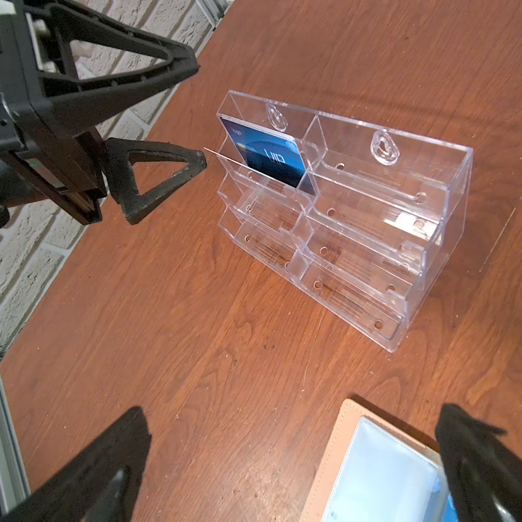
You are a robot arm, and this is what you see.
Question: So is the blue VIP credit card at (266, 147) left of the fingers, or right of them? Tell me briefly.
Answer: Left, I think.

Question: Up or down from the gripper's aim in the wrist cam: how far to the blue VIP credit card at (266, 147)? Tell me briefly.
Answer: Target offset 5.6 centimetres up.

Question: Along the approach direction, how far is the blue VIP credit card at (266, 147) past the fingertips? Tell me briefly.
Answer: Approx. 17.7 centimetres.

